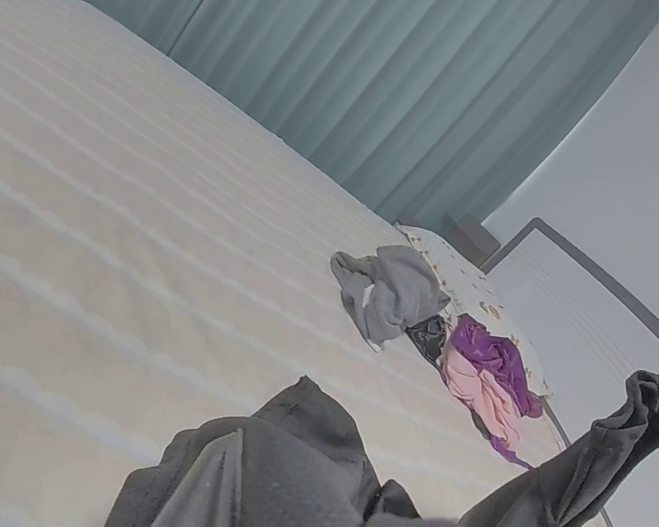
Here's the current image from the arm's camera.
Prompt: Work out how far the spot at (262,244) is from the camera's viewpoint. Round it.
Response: 0.55 m.

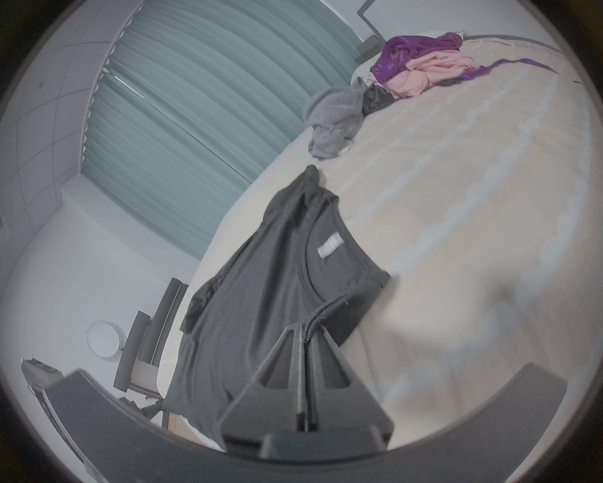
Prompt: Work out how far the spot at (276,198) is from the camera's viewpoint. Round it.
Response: 0.37 m.

